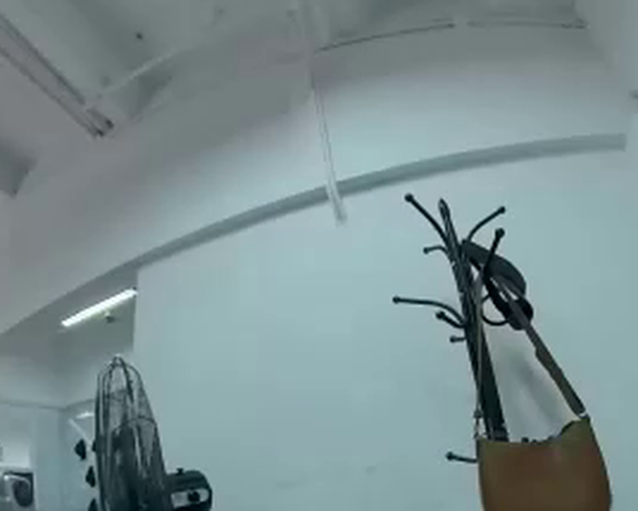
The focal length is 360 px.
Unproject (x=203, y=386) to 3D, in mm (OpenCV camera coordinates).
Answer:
(-469, 486, 1353)

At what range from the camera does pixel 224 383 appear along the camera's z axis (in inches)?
51.97

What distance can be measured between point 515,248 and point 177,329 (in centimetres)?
139.4

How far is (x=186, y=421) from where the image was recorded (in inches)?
51.44

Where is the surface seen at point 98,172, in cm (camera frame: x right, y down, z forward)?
(-141.3, -59.7, 234.0)

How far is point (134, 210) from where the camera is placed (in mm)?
1974

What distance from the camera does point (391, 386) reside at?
109.4 cm

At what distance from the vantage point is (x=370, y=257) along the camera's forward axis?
1360 millimetres

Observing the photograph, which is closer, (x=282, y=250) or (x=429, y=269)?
(x=429, y=269)

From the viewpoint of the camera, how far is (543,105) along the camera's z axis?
141.3cm

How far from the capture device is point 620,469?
2.297ft

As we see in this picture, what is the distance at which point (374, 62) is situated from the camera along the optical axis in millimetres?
1864

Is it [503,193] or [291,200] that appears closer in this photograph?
[503,193]

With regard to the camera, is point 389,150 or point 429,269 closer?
point 429,269

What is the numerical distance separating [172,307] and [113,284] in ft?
1.747

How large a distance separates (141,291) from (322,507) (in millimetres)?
1319

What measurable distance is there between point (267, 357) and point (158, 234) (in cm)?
90.6

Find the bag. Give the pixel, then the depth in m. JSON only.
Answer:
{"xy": [548, 486], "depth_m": 0.482}
